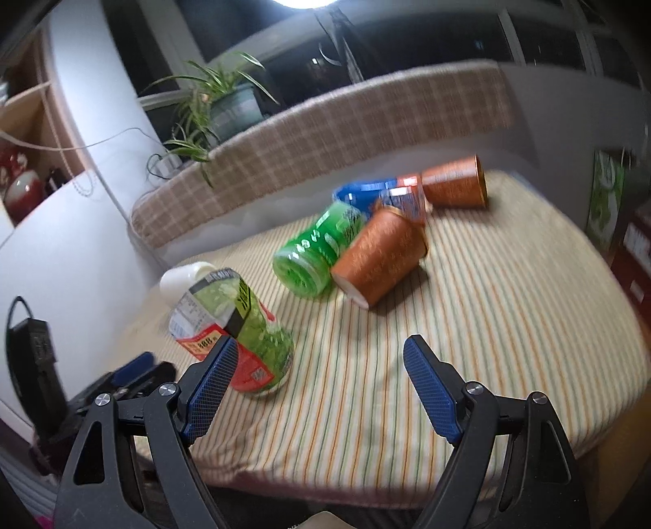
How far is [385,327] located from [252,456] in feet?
0.549

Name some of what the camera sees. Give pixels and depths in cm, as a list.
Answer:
- grapefruit-label cup (240,321): 17.9 cm
- potted spider plant (228,106): 45.9 cm
- round table (508,325): 16.2 cm

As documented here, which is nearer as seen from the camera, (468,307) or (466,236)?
(468,307)

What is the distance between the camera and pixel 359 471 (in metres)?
0.132

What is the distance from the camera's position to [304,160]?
1.384 ft

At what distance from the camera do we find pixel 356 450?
0.476 feet

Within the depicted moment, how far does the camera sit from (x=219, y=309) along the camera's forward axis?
0.579 feet

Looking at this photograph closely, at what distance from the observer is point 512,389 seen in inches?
4.92

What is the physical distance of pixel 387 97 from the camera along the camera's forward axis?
32.8 cm

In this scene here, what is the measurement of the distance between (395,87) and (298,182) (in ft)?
0.831

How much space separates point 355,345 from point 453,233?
0.183 meters

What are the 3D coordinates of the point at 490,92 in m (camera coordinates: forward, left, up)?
(0.273, -0.296, 0.310)

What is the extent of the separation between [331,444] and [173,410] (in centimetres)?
13.8

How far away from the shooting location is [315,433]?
0.167 m

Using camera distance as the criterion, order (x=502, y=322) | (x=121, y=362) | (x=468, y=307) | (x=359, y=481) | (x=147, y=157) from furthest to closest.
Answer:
(x=147, y=157)
(x=121, y=362)
(x=468, y=307)
(x=502, y=322)
(x=359, y=481)

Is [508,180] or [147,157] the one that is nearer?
[508,180]

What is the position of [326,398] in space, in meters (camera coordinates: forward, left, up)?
(0.189, -0.006, -0.107)

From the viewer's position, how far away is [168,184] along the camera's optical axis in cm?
47.9
